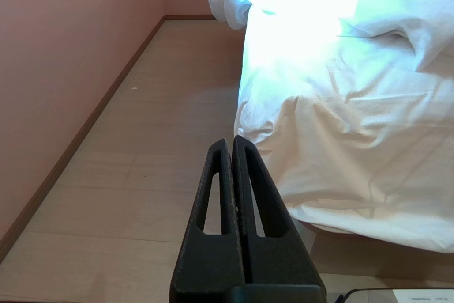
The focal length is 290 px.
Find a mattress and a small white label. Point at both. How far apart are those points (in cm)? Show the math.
Mattress: pixel (364, 128), depth ≈ 42.5 cm
Small white label: pixel (431, 301), depth ≈ 48.4 cm
Offset across the image ≈ 31.5 cm
Depth offset = 48.4 − 42.5 = 5.9 cm
Straight-line distance = √(offset across the image² + depth offset²) = √(31.5² + 5.9²) = 32.0 cm
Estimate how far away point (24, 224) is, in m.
0.894
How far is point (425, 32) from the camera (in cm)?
37.7
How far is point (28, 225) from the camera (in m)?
0.904
